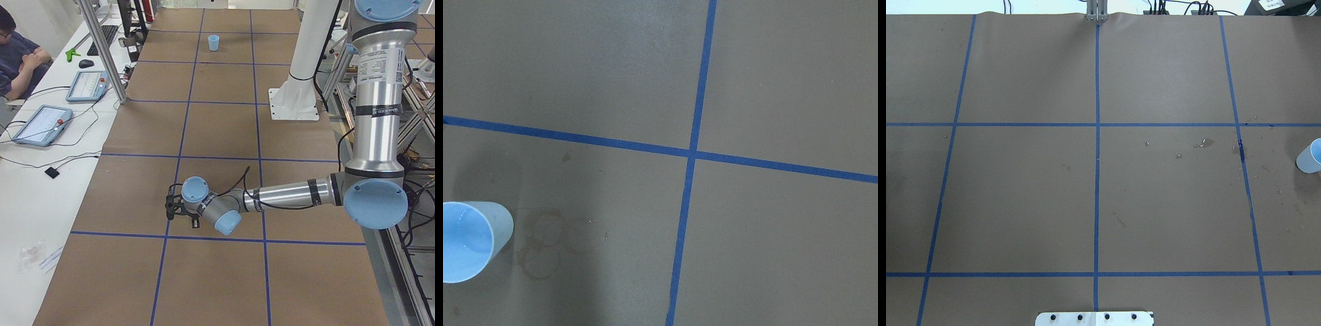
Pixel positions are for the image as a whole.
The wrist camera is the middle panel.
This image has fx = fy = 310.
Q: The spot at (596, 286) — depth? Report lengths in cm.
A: 38.8
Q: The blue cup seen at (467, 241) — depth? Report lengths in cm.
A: 36.9
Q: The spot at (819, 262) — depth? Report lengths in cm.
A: 41.8
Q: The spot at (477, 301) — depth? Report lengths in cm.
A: 37.7
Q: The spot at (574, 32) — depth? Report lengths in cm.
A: 38.6
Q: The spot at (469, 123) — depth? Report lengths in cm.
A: 37.3
